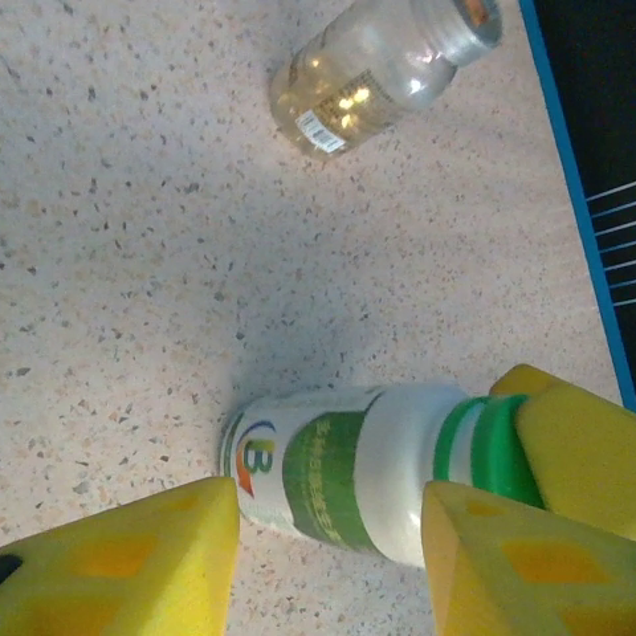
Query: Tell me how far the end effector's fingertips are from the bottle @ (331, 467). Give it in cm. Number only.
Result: 5
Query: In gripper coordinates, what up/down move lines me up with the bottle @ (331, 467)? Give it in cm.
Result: down 3
